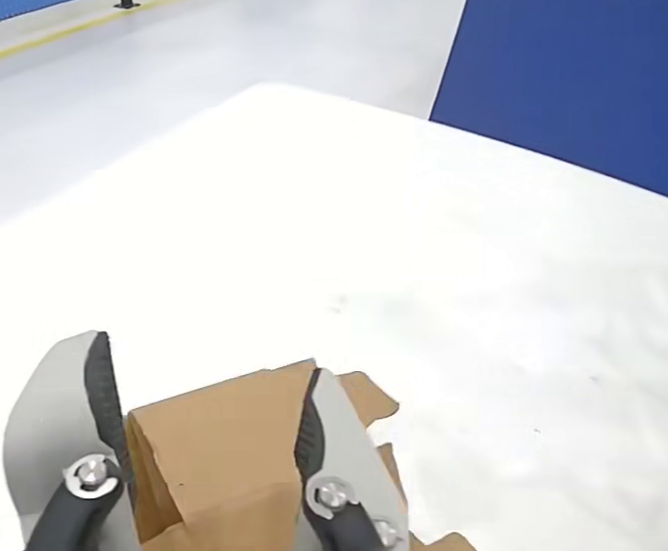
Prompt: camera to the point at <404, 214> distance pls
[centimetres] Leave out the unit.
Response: 53.4

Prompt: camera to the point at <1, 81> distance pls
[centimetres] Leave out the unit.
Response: 226.6

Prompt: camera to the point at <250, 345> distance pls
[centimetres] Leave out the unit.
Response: 35.1

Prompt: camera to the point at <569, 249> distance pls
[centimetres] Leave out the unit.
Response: 53.1

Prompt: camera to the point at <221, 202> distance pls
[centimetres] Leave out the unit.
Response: 49.9

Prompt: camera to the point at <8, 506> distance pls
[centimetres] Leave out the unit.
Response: 21.2

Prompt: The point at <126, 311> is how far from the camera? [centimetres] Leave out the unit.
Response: 35.4

